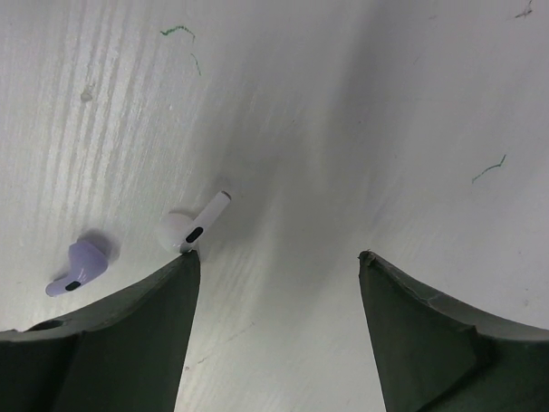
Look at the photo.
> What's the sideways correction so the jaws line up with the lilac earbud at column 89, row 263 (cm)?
left 7.5
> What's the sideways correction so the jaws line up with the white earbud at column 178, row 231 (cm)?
left 4.2
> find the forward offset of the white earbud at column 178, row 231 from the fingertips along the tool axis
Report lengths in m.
0.008
